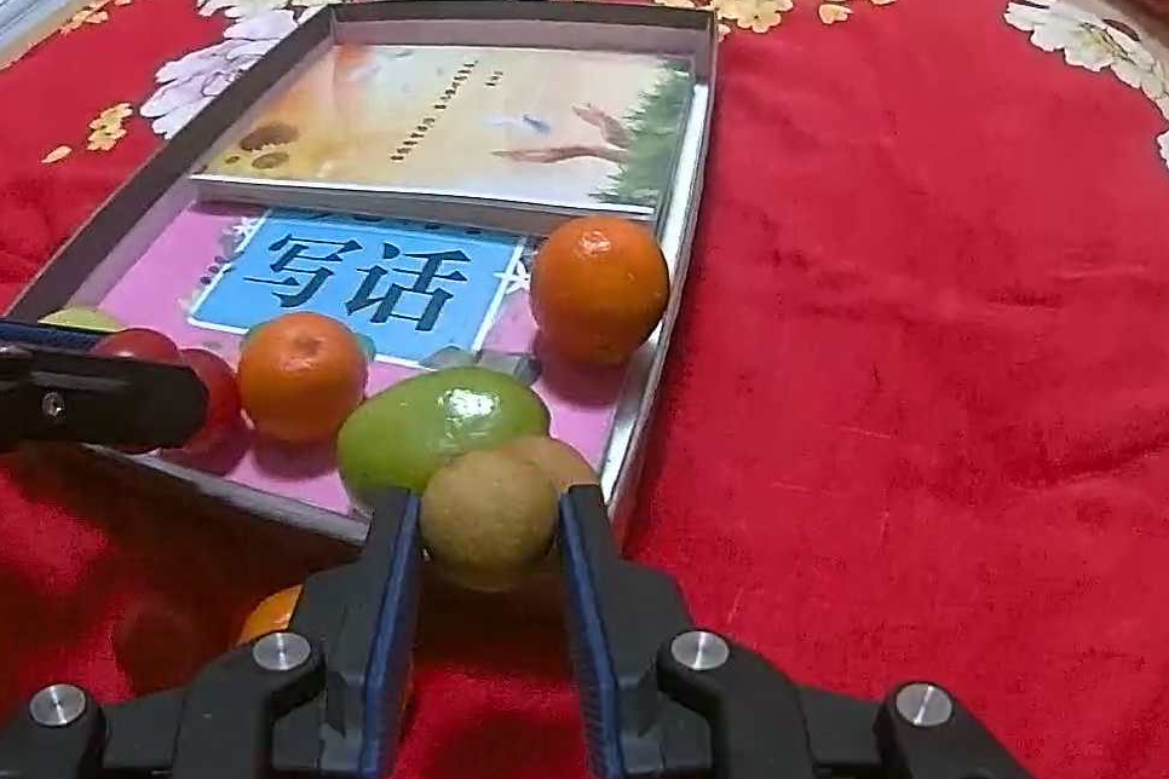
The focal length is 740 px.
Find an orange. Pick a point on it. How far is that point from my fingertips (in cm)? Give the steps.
Where the fingertips would meet: at (500, 522), depth ≈ 12.9 cm
Orange: at (599, 282), depth ≈ 20.5 cm
Forward = object depth − fingertip depth = 20.5 − 12.9 = 7.6 cm
Right of the fingertips ≈ 2.8 cm
Down from the fingertips ≈ -4.6 cm
Total distance = √(forward² + right² + down²) = √(7.6² + 2.8² + (-4.6)²) = 9.3 cm
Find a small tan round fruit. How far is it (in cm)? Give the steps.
Pixel: (485, 506)
Edges: (443, 571), (533, 463)
Size in the image = √((533 − 443)² + (571 − 463)²) = 141 px
Physical size ≈ 2.2 cm
Distance = focal length × physical size ÷ size in the image = 740 × 2.2 ÷ 141 = 11.5 cm
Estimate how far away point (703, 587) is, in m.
0.167
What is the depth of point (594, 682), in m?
0.078
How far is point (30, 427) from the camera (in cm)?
11.5
